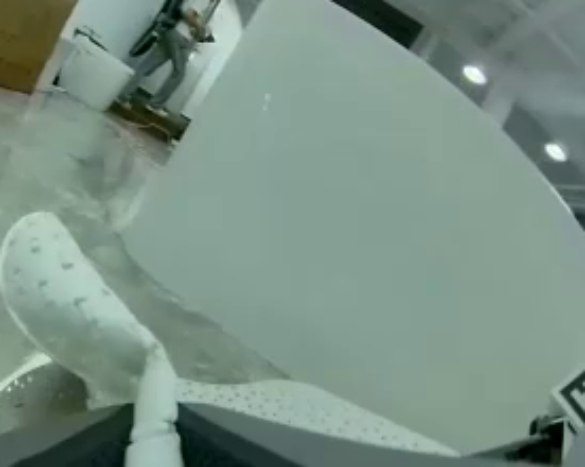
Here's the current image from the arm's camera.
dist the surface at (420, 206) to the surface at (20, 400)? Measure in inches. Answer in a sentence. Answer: Going straight from the surface at (420, 206) to the surface at (20, 400) covers 23.5 inches.
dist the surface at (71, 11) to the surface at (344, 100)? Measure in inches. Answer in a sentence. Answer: Going straight from the surface at (71, 11) to the surface at (344, 100) covers 62.4 inches.
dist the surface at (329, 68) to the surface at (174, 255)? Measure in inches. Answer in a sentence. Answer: Going straight from the surface at (329, 68) to the surface at (174, 255) covers 16.0 inches.
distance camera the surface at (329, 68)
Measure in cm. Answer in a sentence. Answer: Seen from the camera, the surface at (329, 68) lies at a depth of 51.4 centimeters.
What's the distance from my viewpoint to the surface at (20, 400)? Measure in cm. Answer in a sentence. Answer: From where the picture was taken, the surface at (20, 400) is about 17.7 centimeters away.
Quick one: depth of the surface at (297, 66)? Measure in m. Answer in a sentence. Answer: The surface at (297, 66) appears at a camera distance of 0.512 meters.
